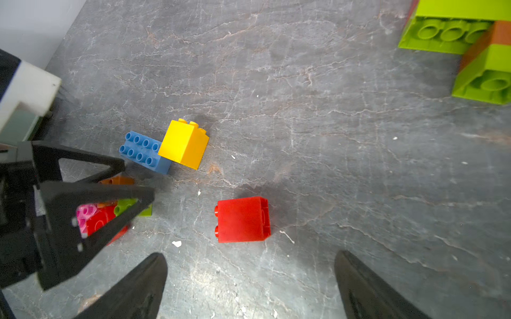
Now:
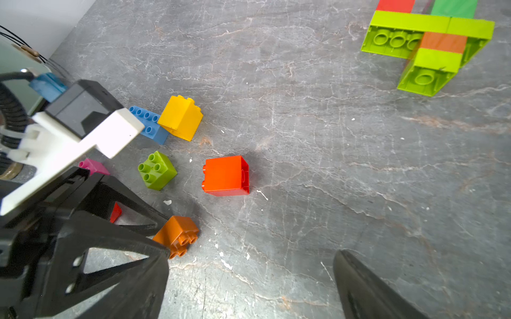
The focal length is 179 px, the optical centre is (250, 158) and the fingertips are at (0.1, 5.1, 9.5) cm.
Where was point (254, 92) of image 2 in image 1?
[266, 106]
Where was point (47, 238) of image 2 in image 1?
out of view
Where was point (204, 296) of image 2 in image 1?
out of view
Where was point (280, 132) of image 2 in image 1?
[303, 157]
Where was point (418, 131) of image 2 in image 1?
[486, 152]
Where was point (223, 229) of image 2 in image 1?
[244, 279]
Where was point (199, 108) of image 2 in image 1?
[204, 130]
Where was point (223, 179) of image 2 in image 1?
[240, 227]
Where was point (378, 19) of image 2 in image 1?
[426, 8]
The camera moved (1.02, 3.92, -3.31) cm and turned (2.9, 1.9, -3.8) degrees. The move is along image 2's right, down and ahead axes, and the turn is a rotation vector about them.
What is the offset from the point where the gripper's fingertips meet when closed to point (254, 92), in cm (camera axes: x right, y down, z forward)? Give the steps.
Match in image 1: (266, 106)
Lens distortion: small
Without the rotation = (266, 106) rotated by (-2.9, -1.9, 3.8) degrees = (263, 117)
Parallax in y = 117 - 92 = 25 px
Pixels from centre = 117 - 158 = -41 px
Depth = (focal length * move down - pixels from centre * move ahead) / parallax = (179 * 3.92 - (-41) * (-3.31)) / 25 = (701.68 - 135.71) / 25 = 565.97 / 25 = 22.6 cm
Right of the camera ≈ 0.5 cm
Down from the camera ≈ -7.9 cm
Offset = (right, down, depth) - fingertips = (0.5, -7.9, 22.6) - (0.1, 5.1, 9.5) = (0.4, -13.0, 13.1) cm
Between the fingers? no
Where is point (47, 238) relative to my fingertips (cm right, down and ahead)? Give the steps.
Match in image 1: out of view, so can't triangulate
Estimated depth ≈ 12.0 cm
Right of the camera ≈ -13.7 cm
Down from the camera ≈ 5.0 cm
Offset = (right, down, depth) - fingertips = (-13.7, 5.0, 12.0) - (0.1, 5.1, 9.5) = (-13.8, -0.1, 2.5) cm
Between the fingers? no
